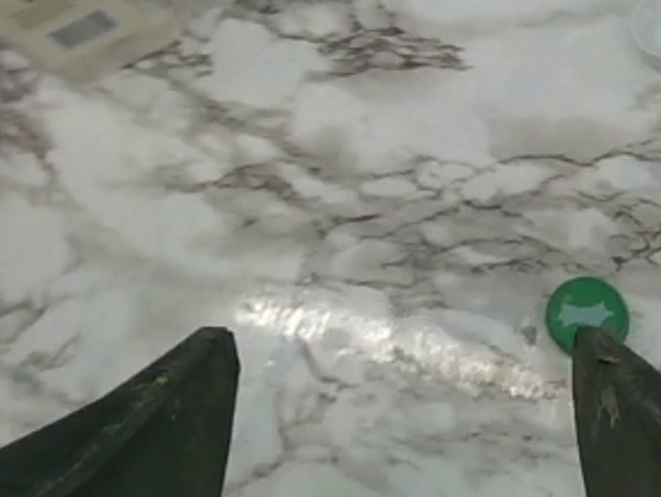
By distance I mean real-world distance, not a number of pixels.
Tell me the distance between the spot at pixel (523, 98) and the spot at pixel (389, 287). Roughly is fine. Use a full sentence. The real-world distance between the spot at pixel (523, 98) and the spot at pixel (389, 287) is approximately 0.09 metres.
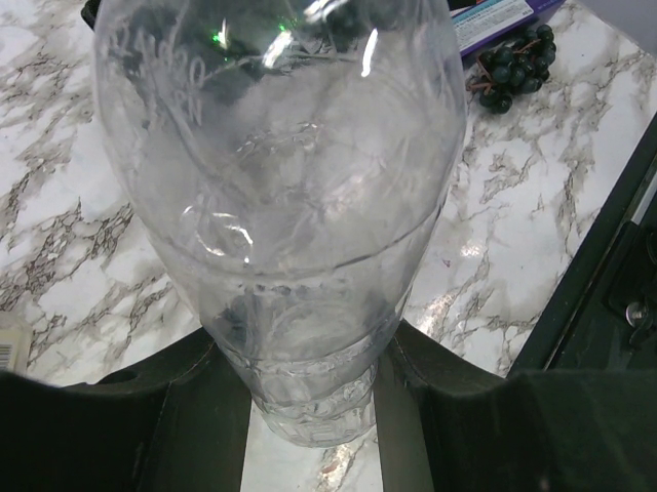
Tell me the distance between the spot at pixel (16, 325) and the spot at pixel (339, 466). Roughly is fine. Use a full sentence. The real-world distance between the spot at pixel (16, 325) and the spot at pixel (339, 466) is approximately 0.29 metres.
